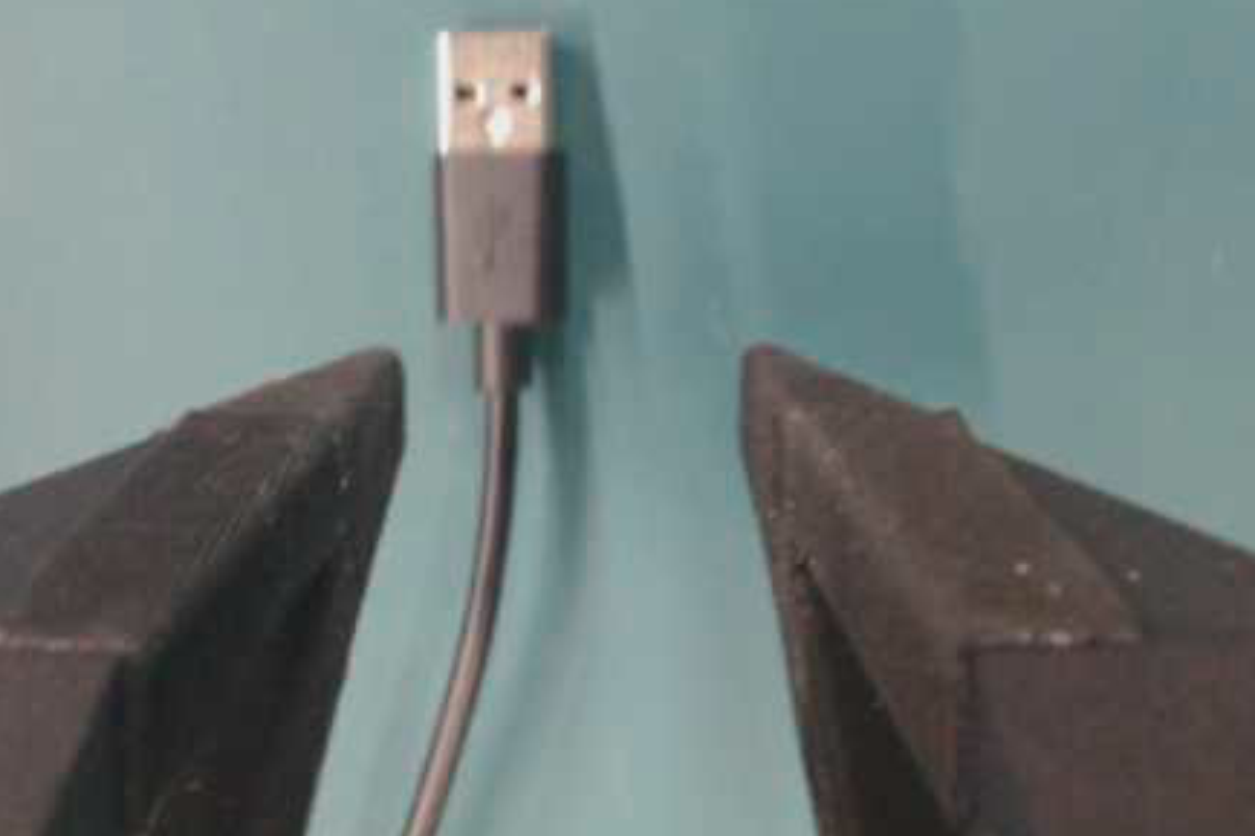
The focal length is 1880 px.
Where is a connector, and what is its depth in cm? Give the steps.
Pixel: (501, 160)
Edge pixels: (500, 33), (500, 328)
Span in the image = 328 - 33 = 295 px
True span ≈ 3.2 cm
Distance from the camera = focal length * true span / span in the image = 1880 * 3.2 / 295 = 20.4 cm
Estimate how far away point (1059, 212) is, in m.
0.205
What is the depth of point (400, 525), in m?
0.215
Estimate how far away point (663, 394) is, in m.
0.212
